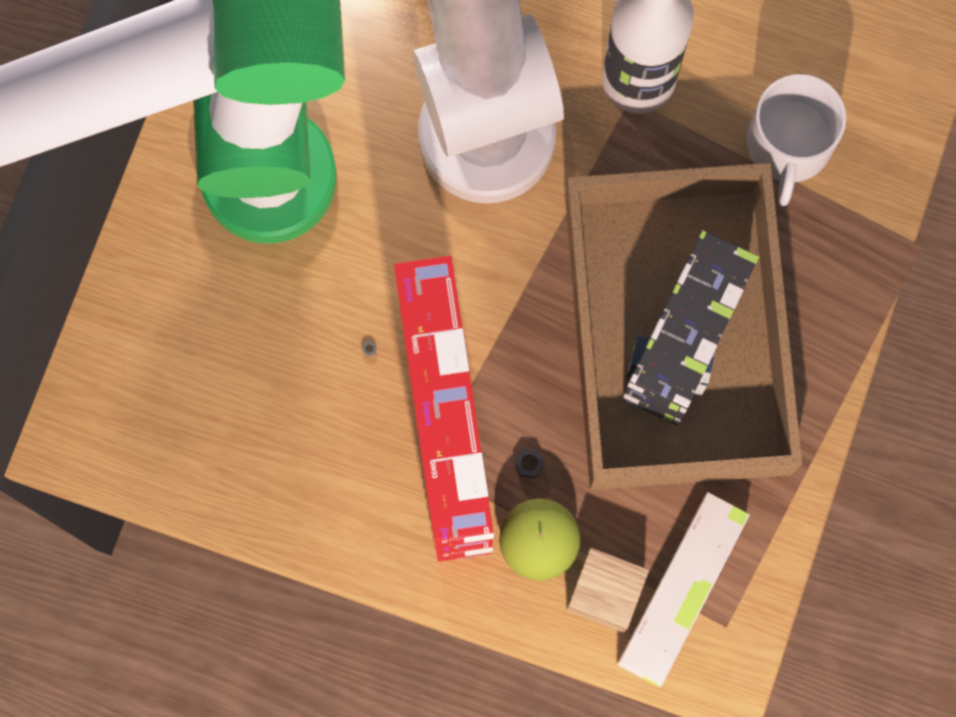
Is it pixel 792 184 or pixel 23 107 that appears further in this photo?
pixel 792 184

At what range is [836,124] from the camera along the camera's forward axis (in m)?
2.158

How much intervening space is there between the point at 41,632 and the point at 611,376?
0.985 metres

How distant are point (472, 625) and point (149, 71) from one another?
661 millimetres

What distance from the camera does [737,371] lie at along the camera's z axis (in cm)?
215.1

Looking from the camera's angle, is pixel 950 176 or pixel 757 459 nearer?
pixel 757 459

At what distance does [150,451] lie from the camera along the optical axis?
2139mm

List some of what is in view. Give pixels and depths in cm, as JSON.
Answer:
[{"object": "box", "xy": [683, 590], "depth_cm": 207.5}]

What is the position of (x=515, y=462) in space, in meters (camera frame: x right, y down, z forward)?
(0.037, 0.103, 2.122)

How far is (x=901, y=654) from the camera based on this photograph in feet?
9.052

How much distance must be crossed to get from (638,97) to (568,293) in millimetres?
209

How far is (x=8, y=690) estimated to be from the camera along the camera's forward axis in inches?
108.22

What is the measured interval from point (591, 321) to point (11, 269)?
583 mm

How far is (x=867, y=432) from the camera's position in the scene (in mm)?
2815

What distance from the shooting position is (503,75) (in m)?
1.964

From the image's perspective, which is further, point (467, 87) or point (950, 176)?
point (950, 176)

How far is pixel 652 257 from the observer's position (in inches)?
85.58

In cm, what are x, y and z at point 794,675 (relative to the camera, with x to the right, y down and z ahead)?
(40.5, 40.6, 275.4)
